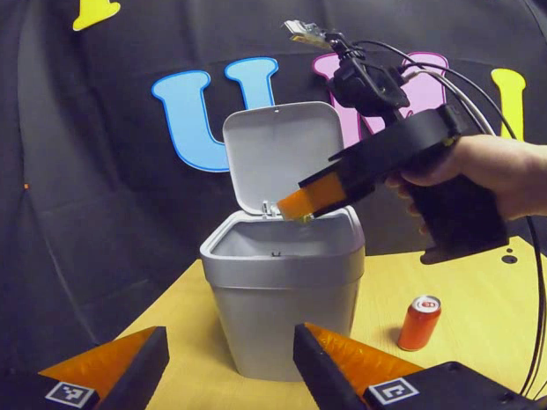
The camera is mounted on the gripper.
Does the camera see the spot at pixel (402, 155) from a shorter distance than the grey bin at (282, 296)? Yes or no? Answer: Yes.
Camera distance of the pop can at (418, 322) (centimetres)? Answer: Maybe 41.2cm.
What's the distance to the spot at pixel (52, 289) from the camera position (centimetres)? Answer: I'd say 54.9cm.
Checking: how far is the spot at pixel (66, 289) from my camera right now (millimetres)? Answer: That's 592mm.
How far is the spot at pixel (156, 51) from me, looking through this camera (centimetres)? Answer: Looks like 56.9cm.
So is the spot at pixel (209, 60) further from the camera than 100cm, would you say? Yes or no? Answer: No.
